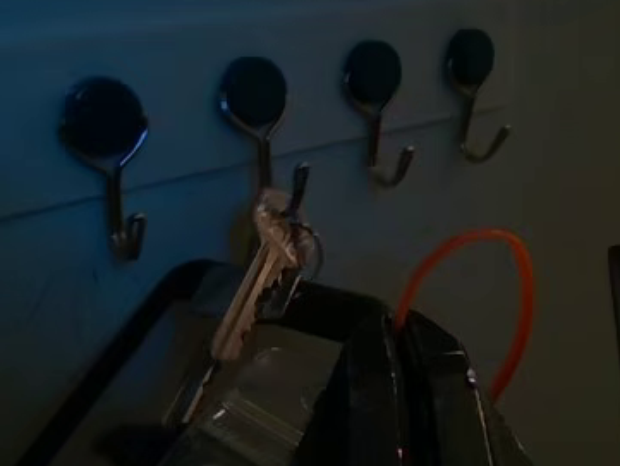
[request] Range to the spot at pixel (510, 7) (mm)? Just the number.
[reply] 244
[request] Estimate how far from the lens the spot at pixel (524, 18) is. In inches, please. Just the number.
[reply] 9.8
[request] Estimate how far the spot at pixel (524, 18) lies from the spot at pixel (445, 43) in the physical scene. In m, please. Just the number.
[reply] 0.041
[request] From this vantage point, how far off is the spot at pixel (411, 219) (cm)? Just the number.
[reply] 22.8
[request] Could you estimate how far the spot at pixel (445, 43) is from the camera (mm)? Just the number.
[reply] 228
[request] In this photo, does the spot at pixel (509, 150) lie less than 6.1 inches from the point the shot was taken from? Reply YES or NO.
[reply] NO.
